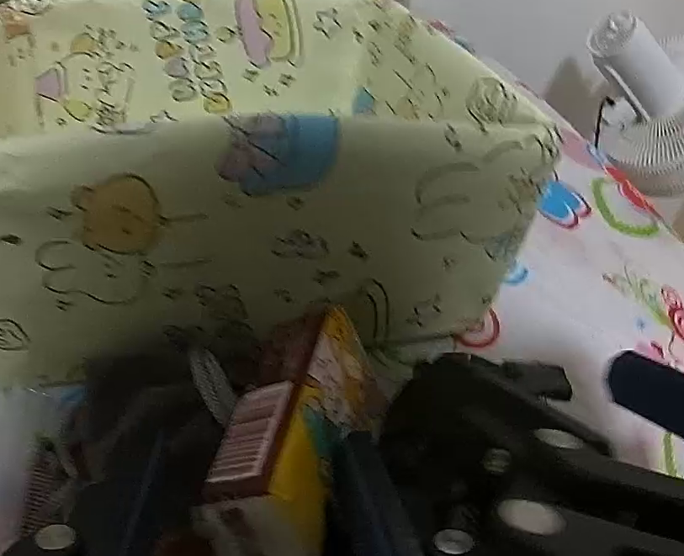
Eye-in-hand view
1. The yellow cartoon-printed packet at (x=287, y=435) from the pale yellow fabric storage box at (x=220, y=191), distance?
roughly 6 centimetres
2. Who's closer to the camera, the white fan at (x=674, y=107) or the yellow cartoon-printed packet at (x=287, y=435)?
the yellow cartoon-printed packet
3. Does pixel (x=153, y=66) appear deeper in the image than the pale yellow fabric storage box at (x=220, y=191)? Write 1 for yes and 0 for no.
1
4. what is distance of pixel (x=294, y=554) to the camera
roughly 9 centimetres
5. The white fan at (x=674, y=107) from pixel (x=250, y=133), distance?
roughly 77 centimetres
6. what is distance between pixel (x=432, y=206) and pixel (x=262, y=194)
roughly 5 centimetres
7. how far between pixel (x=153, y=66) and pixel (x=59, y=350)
roughly 15 centimetres
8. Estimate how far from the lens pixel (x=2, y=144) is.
roughly 9 centimetres
